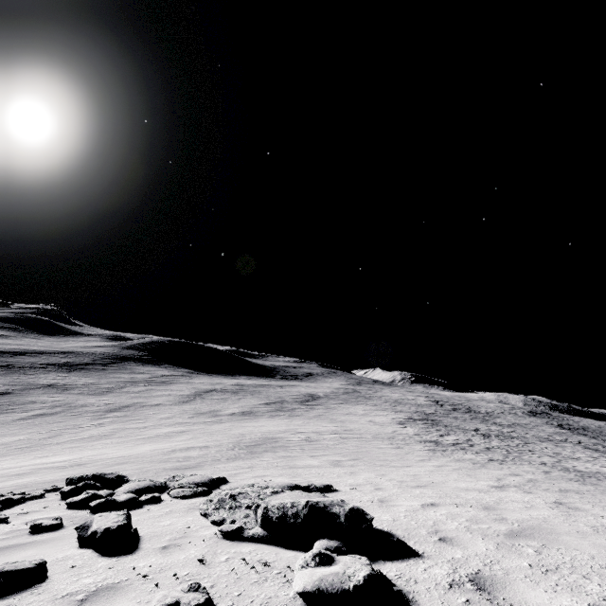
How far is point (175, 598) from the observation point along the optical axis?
2908 millimetres

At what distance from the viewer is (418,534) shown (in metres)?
4.86

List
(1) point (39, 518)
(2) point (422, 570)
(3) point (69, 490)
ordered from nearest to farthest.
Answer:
(2) point (422, 570), (1) point (39, 518), (3) point (69, 490)

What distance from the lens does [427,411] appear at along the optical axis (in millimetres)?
52156

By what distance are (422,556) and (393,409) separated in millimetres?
49882

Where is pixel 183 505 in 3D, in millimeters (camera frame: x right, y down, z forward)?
(-2798, 4722, 7078)

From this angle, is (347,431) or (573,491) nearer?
(573,491)

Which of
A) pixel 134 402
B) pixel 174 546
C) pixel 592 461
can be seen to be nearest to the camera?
pixel 174 546

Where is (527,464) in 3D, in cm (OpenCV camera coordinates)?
(1138, 817, 1533)

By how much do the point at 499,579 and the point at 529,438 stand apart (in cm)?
4201

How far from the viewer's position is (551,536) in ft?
15.6

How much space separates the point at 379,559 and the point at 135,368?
273 ft

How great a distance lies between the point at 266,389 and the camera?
61.3 metres

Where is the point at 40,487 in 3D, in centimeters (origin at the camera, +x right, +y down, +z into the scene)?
(-913, 640, 1052)

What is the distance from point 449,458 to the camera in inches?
607

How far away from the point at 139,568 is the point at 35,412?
44.7 meters

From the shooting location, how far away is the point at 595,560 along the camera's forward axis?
12.8 ft

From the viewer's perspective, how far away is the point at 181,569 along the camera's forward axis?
3.85 m

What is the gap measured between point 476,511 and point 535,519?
38.4 inches

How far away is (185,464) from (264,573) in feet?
38.8

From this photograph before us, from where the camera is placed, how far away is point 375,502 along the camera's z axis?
23.0ft

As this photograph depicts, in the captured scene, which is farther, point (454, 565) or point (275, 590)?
point (454, 565)

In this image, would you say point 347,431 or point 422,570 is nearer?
point 422,570
